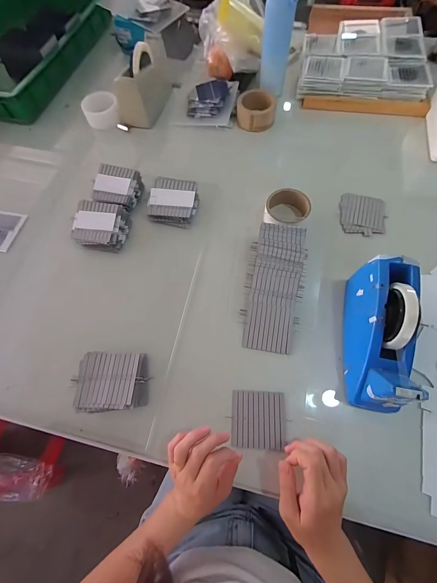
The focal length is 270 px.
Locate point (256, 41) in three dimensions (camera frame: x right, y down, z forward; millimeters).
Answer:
(91, -602, 646)

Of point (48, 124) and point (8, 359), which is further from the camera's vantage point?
point (48, 124)

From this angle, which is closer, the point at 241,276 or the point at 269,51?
the point at 241,276

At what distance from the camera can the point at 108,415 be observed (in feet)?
1.36

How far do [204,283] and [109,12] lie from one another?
105.7 centimetres

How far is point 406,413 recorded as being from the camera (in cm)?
40.3

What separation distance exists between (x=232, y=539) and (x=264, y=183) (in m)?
0.66

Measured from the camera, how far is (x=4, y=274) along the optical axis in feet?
1.70

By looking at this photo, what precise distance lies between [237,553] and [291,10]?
0.98 metres

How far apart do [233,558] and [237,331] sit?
31.4 centimetres

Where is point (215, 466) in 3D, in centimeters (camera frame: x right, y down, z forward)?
(-0.4, 21.1, 32.3)

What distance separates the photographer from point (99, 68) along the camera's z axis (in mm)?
860

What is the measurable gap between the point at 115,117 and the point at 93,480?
3.922 ft

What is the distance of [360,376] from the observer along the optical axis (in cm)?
38.4

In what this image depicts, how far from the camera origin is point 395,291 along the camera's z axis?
36.9 cm

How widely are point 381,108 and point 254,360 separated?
27.59 inches

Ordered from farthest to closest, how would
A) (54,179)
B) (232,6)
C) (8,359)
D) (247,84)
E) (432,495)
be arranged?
(54,179)
(247,84)
(232,6)
(8,359)
(432,495)

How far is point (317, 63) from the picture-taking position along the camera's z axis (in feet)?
2.18

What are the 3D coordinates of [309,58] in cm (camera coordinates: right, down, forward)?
(23.2, -59.1, 68.1)

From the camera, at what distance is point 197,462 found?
32.1cm

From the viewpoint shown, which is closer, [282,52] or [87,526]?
[282,52]

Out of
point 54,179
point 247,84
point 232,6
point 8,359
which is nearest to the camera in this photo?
point 8,359

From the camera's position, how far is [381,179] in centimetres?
60.5
